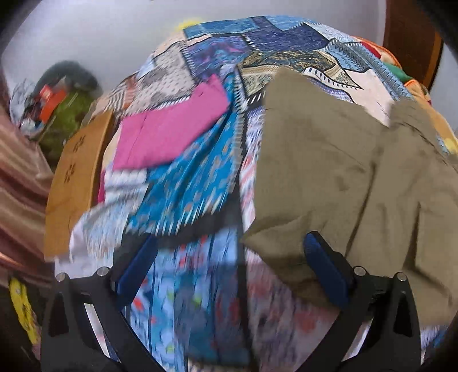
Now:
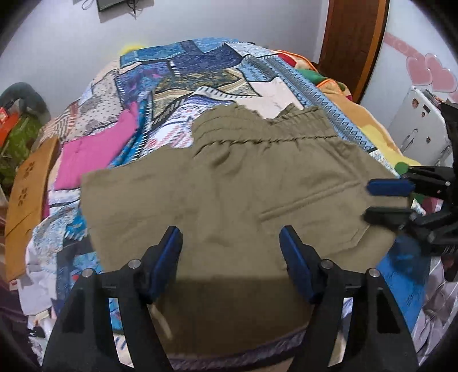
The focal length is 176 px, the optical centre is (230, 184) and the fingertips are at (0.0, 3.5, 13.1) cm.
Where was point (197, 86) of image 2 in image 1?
[302, 66]
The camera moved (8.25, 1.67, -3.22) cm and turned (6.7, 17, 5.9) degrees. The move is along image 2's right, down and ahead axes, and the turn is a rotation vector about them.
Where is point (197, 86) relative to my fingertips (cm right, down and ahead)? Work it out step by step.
In image 1: (302, 66)
Lens distortion: too large to triangulate
Depth ≈ 27.7 cm
Right of the camera ≈ -5.9 cm
Down from the camera ≈ -17.5 cm
From the fingertips = (right, down, depth) − fingertips = (-5.9, -17.5, 27.7) − (0.0, 3.5, 13.1) = (-5.9, -21.0, 14.6) cm
Between the fingers? no
